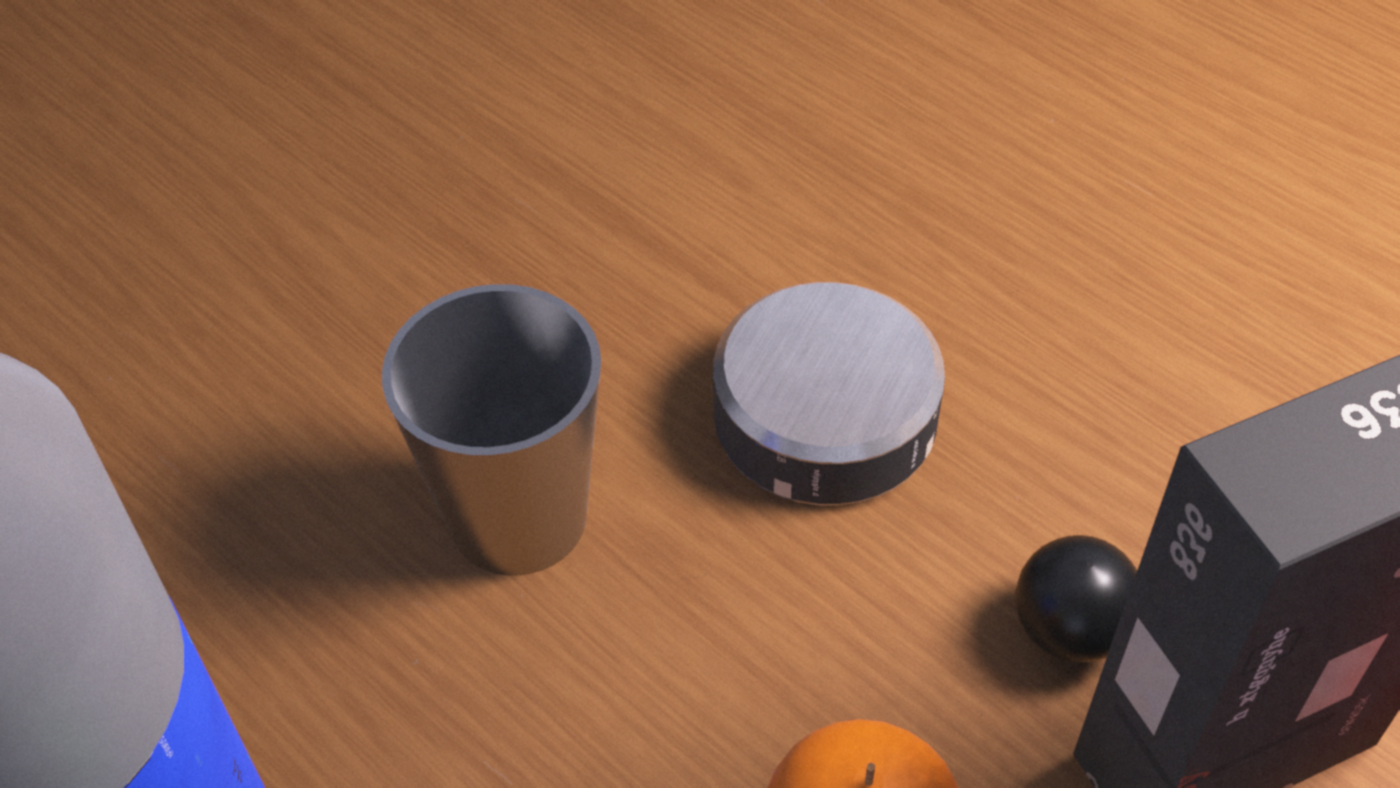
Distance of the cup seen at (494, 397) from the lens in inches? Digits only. 24.1
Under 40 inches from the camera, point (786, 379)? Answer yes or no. Yes
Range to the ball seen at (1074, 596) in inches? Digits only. 22.0
